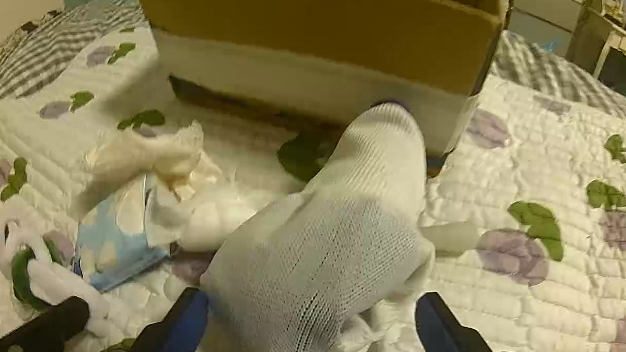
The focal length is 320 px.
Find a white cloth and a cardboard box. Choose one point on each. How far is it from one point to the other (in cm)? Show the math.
White cloth: pixel (296, 281), depth ≈ 8.8 cm
Cardboard box: pixel (317, 23), depth ≈ 13.2 cm
Difference in the image plane ≈ 10.8 cm
Depth difference = 13.2 - 8.8 = 4.4 cm
Distance = sqrt(difference in the image plane^2 + depth difference^2) = sqrt(10.8^2 + 4.4^2) = 11.7 cm
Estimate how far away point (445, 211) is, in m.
0.180
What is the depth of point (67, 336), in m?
0.100
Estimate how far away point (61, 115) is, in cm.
23.2
